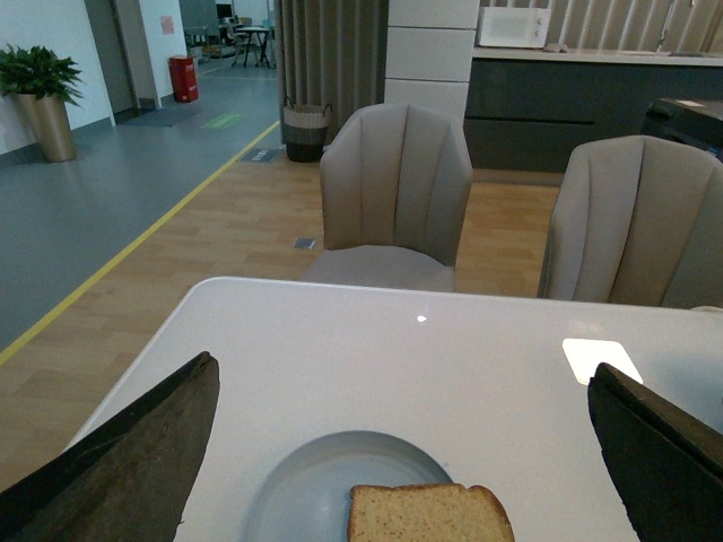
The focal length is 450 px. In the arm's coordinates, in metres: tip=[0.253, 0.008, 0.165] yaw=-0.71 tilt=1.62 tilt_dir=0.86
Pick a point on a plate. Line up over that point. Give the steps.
Plate: pixel (311, 487)
Where the gripper would land: below the picture
Gap right in the picture ≈ -0.050 m
Gap up in the picture ≈ 0.221 m
Picture right, in the arm's axes = (cos(yaw), sin(yaw)) = (cos(-0.71), sin(-0.71)) = (0.758, -0.652)
Picture up, in the arm's axes = (-sin(yaw), cos(yaw)) = (0.652, 0.758)
Move = gap right * picture right + gap up * picture up = -0.050 * (0.758, -0.652) + 0.221 * (0.652, 0.758) = (0.106, 0.200) m
Target = tip + move = (0.253, 0.008) + (0.106, 0.200) = (0.359, 0.208) m
Length of the move = sqrt(0.106^2 + 0.200^2) = 0.226 m
Lined up to begin with (within 0.02 m)? 0.226 >= 0.02, so no
